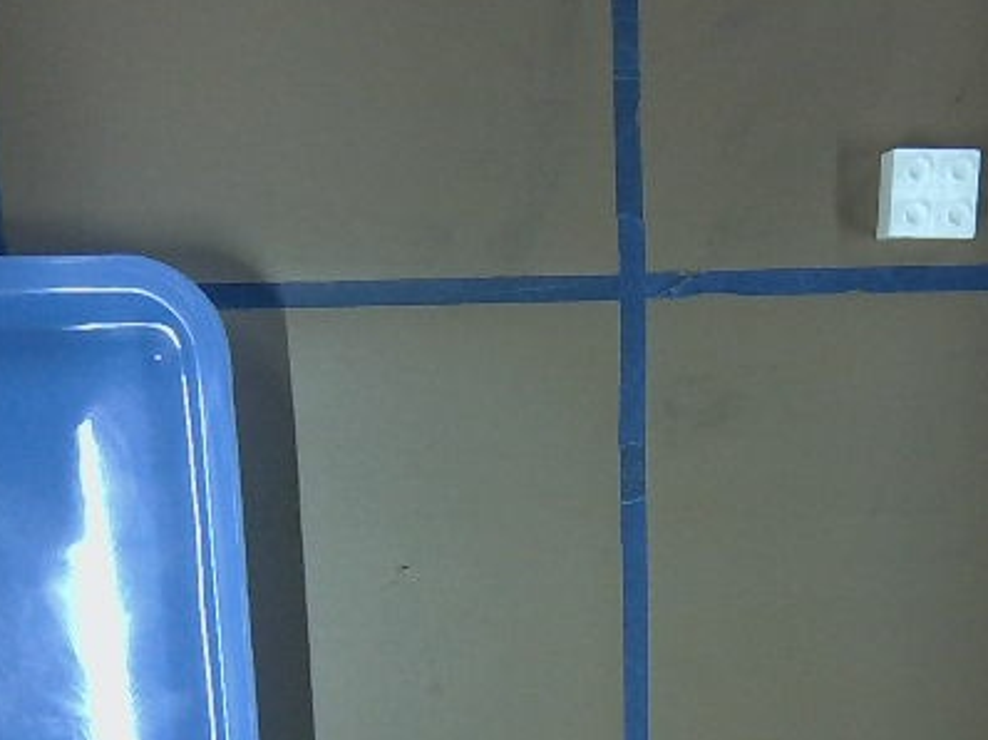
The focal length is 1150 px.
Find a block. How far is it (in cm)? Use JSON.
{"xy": [929, 194], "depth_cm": 42.2}
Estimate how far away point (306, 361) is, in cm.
45.0
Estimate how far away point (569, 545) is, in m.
0.465
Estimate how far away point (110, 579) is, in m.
0.463
